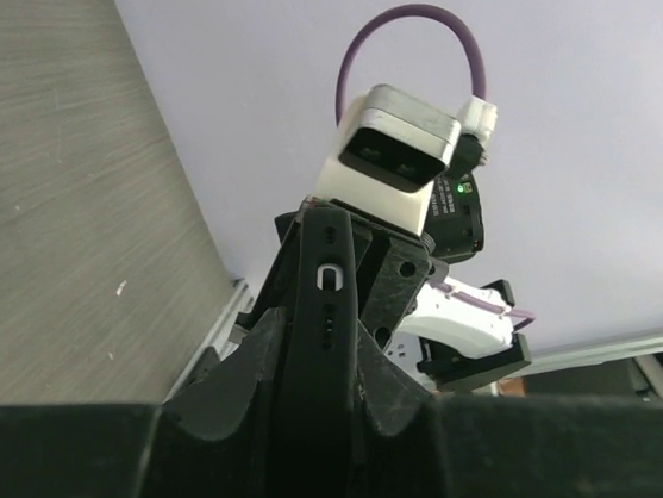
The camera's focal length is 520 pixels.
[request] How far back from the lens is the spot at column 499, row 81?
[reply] 79.8 cm
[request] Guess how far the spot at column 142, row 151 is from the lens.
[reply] 77.0 cm
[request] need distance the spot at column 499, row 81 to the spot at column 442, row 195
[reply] 56.4 cm
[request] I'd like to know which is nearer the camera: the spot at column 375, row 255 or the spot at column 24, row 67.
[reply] the spot at column 375, row 255
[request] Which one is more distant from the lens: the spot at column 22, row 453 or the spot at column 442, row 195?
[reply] the spot at column 442, row 195
